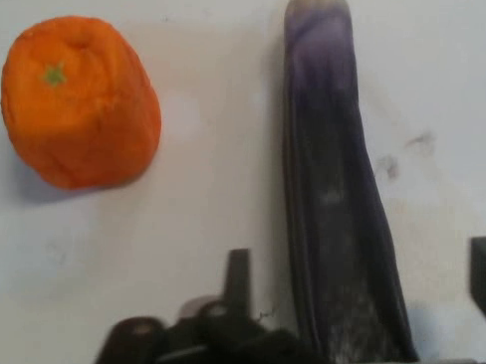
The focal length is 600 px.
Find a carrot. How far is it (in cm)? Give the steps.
Location: (80, 101)
Edges: (75, 16), (85, 188)
Span in the image = √((85 − 75)² + (188 − 16)²) = 172 px
Real span ≈ 6.9 cm
Depth = focal length × real span / span in the image = 600 × 6.9 / 172 = 24.1 cm
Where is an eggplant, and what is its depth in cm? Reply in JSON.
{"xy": [338, 176], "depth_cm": 23.6}
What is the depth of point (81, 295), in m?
0.239
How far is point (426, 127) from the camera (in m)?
0.265
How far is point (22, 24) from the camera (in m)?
0.293
